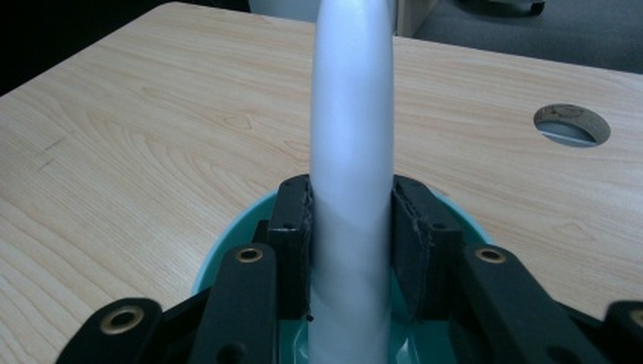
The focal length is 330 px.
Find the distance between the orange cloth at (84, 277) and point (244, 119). I'd need a view that shows the orange cloth, and this one doesn't.
Where in the image do you see a long white handle, and how far from the camera (in inches)? (352, 152), 3.5 inches
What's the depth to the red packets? The camera can't see the red packets from here.
